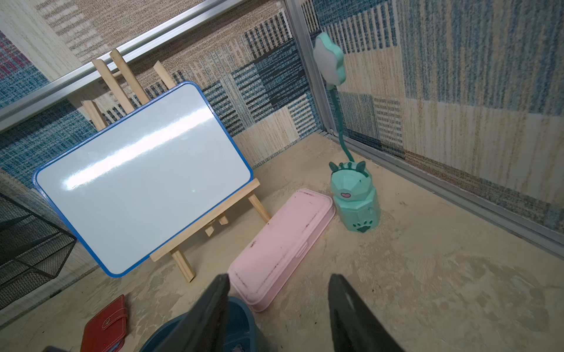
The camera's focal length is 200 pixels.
Relative to the camera, the surface at (471, 92) sits at a depth of 10 inches.
The surface at (387, 323) lies at a distance from the surface at (224, 331) of about 8 inches.
Between the surface at (414, 55) and the surface at (387, 323), the one that lies farther from the camera is the surface at (414, 55).
A string stretched from the surface at (414, 55) to the surface at (223, 197) would measure 15 inches.
